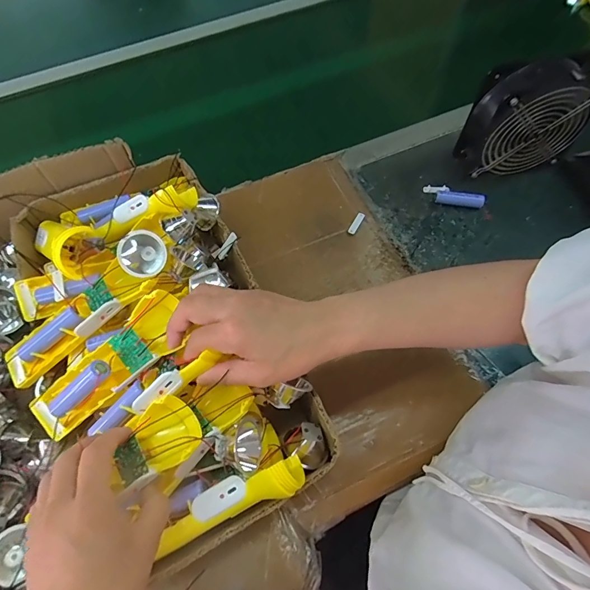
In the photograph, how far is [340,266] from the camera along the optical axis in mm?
517

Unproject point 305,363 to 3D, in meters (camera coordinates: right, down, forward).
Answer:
(0.008, 0.052, 0.294)

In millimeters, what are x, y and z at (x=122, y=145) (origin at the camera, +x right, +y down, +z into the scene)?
(-201, -174, 454)

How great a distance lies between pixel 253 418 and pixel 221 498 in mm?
69

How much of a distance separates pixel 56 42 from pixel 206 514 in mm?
1081

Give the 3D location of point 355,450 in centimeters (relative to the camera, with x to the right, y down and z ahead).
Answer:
(6.4, 16.6, 41.7)

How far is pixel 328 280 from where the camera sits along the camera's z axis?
0.506 metres

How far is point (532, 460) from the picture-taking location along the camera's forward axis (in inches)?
9.79

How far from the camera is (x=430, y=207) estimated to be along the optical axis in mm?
553

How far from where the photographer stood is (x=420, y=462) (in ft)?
1.335

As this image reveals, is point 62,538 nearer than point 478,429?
Yes

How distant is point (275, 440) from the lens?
37.3 centimetres

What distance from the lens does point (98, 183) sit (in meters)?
0.463

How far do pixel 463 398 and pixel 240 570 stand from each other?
0.288 metres

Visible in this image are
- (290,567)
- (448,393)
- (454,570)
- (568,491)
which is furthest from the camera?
(448,393)

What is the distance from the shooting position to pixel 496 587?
216 millimetres

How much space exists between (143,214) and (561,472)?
0.414 meters

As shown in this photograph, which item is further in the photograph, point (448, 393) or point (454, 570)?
point (448, 393)

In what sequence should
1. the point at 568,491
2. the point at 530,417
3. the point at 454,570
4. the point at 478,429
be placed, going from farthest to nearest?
the point at 478,429 > the point at 530,417 > the point at 454,570 > the point at 568,491

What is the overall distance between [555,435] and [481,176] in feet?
1.337

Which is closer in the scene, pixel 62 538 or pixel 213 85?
pixel 62 538

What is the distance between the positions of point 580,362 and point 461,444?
113mm

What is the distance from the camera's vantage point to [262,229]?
537 millimetres
